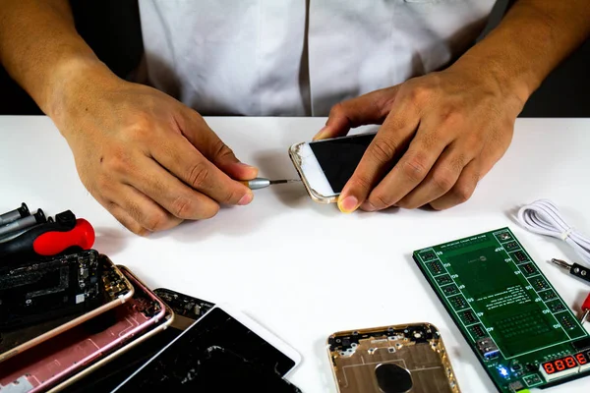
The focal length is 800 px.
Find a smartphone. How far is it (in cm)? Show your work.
Pixel: (206, 355)
Opposite edges: (114, 390), (285, 343)
Span in the image = sqrt((285 - 114)^2 + (390 - 343)^2) = 177 px
True span ≈ 10.5 cm
Distance from the camera = focal length * true span / span in the image = 800 * 10.5 / 177 = 47.5 cm
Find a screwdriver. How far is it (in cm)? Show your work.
Pixel: (265, 183)
Opposite edges: (240, 182), (300, 180)
Span in the image = sqrt((300 - 240)^2 + (182 - 180)^2) = 60 px
True span ≈ 4.2 cm
Distance from the camera = focal length * true span / span in the image = 800 * 4.2 / 60 = 56.0 cm
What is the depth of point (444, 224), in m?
0.560
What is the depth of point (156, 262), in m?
0.528
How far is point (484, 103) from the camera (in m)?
0.568
